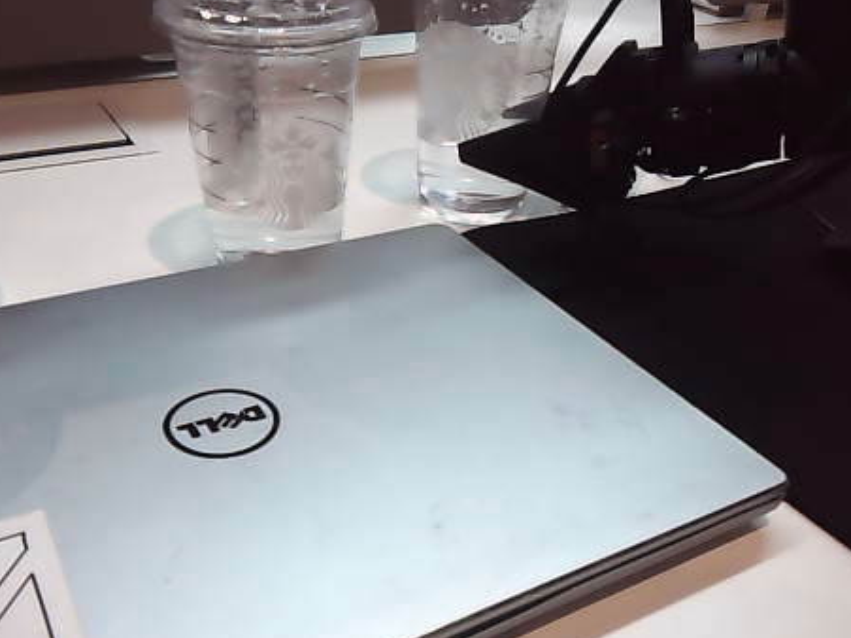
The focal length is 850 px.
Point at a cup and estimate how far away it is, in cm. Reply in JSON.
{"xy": [263, 40], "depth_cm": 34.9}
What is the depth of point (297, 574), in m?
0.25
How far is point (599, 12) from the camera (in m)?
0.96
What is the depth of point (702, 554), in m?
0.29
